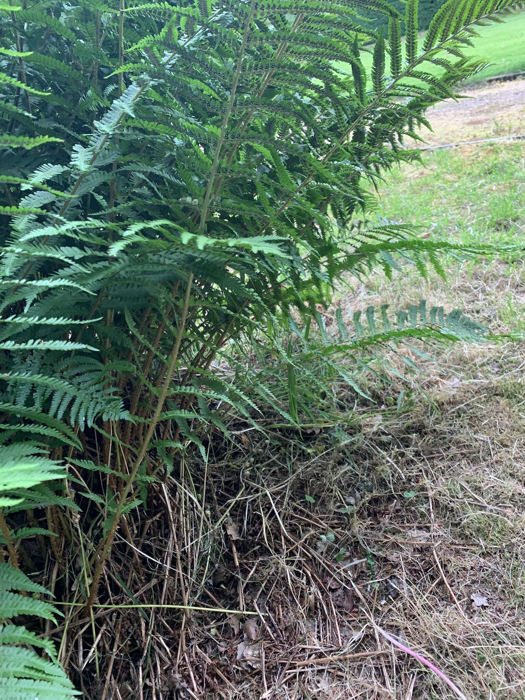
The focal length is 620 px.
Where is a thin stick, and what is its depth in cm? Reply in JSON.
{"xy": [152, 607], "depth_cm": 97.8}
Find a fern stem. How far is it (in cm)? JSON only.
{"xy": [141, 448], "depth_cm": 87.2}
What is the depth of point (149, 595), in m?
1.015
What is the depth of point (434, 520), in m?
1.256
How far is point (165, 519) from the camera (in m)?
1.099
